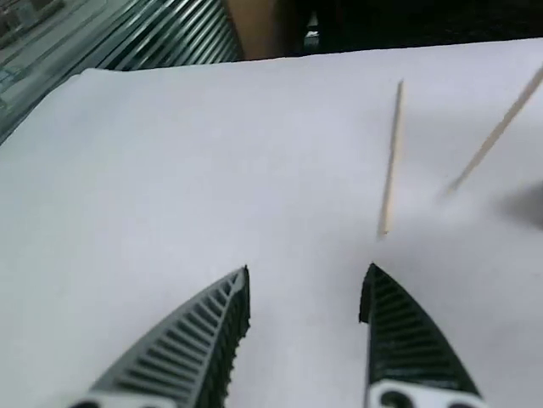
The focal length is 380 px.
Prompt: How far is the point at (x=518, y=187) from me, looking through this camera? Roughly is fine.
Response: 26cm

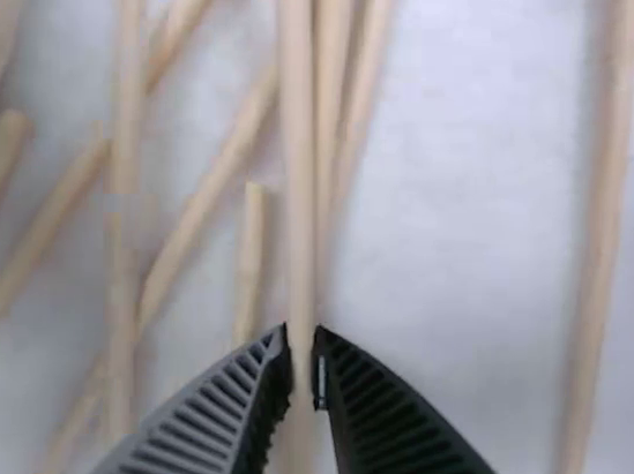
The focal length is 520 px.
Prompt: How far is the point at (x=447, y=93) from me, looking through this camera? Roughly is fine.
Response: 11cm

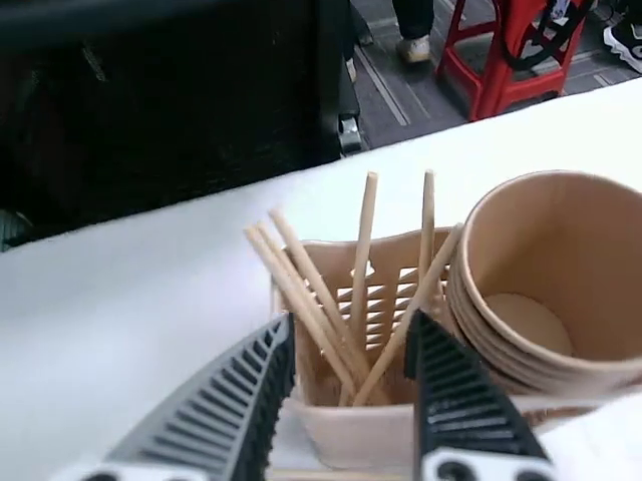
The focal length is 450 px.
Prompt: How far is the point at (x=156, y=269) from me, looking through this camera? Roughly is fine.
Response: 39cm

